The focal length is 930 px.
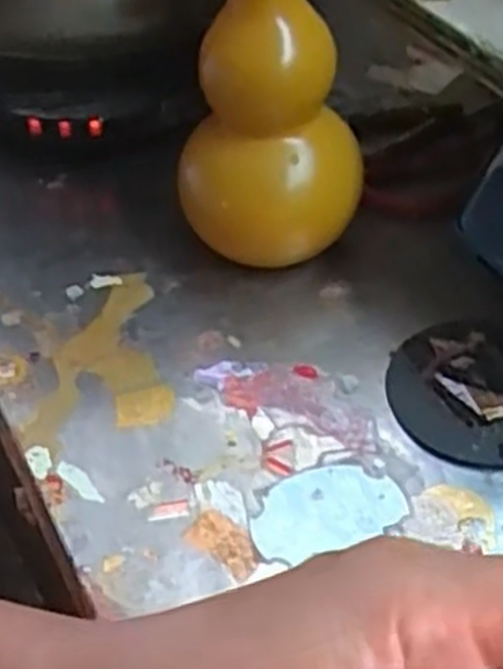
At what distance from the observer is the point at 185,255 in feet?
1.85

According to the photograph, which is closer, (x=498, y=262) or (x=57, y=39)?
(x=498, y=262)

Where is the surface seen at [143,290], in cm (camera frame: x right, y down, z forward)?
(-6.3, -2.4, 53.7)

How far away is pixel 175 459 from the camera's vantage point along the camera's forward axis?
0.44 metres

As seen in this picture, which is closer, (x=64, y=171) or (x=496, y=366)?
(x=496, y=366)

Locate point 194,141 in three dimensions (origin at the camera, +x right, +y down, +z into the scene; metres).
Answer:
(-0.033, -0.106, 0.534)

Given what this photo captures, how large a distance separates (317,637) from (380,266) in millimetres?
384

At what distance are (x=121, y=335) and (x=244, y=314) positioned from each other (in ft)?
0.23

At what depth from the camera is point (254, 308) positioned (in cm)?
52.6

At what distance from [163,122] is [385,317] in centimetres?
21.5

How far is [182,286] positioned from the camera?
0.54 metres

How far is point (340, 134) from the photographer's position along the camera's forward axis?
0.52 m

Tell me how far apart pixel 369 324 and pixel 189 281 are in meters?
0.11

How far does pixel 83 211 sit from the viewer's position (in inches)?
23.30

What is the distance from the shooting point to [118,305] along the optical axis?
0.53m

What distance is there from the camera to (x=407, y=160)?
625 mm

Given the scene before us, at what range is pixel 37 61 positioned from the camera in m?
0.58

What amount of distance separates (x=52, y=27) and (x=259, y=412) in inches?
10.29

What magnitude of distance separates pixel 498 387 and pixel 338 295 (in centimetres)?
11.1

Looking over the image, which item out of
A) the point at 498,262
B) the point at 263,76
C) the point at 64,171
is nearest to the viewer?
the point at 498,262

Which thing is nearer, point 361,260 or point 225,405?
point 225,405

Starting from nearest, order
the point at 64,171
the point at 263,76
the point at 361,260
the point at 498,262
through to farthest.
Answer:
the point at 498,262 → the point at 263,76 → the point at 361,260 → the point at 64,171

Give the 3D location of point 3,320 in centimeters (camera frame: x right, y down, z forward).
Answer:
(-13.9, -0.7, 51.8)
